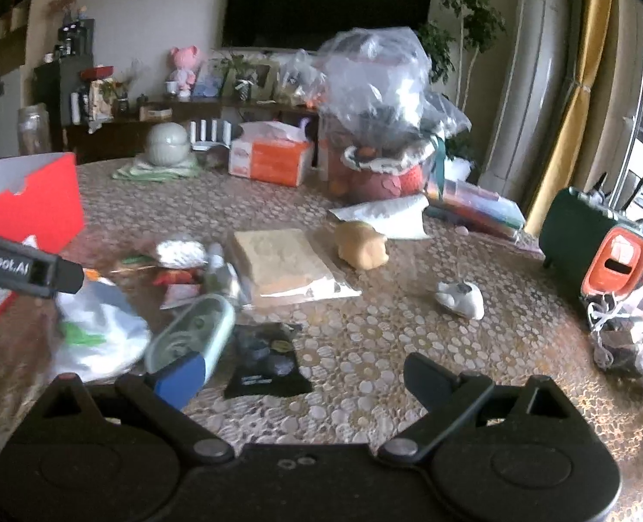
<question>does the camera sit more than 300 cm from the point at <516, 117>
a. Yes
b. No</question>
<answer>b.</answer>
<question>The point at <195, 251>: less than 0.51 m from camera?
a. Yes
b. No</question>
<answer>a.</answer>
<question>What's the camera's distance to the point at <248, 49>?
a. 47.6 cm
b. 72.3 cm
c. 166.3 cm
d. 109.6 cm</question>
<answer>c.</answer>
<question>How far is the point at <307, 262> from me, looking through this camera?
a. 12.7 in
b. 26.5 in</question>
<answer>a.</answer>
